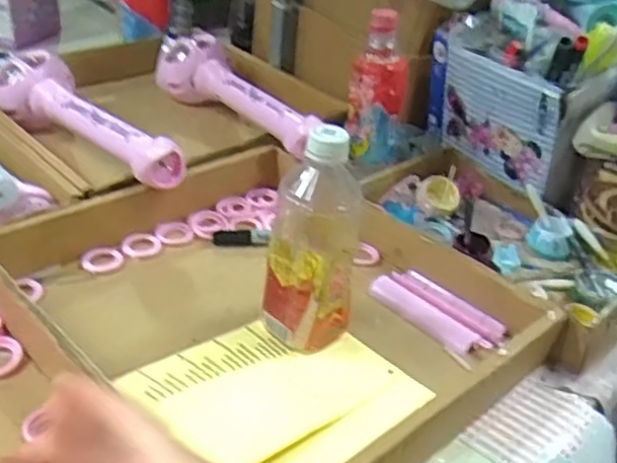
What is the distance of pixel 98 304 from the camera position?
605mm

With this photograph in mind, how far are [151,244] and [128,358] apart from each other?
14.5 centimetres

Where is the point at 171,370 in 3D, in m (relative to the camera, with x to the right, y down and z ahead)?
(-0.103, 0.104, 0.528)

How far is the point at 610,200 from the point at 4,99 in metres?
0.683

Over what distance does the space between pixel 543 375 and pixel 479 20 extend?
1.401 ft

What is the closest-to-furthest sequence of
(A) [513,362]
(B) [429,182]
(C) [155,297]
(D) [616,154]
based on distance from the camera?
(A) [513,362] → (C) [155,297] → (D) [616,154] → (B) [429,182]

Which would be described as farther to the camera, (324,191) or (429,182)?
(429,182)

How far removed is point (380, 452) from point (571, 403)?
0.214m

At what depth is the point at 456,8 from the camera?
77.0cm

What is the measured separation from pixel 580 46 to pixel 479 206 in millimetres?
213

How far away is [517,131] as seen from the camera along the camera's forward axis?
29.94 inches

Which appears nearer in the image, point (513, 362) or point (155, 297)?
point (513, 362)

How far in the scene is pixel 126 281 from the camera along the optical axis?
63.6 cm

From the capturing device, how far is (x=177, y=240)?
0.700 m

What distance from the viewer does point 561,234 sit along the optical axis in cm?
75.0

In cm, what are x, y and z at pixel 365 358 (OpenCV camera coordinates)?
(4.8, 10.6, 58.7)

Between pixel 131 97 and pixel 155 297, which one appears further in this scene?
pixel 131 97

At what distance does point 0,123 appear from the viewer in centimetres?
75.9

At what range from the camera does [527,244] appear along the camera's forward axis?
0.758 meters

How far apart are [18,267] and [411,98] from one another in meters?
0.485

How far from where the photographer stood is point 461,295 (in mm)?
656

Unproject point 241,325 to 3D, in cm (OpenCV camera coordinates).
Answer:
(-5.8, 8.2, 61.1)

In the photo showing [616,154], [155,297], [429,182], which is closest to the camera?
[155,297]
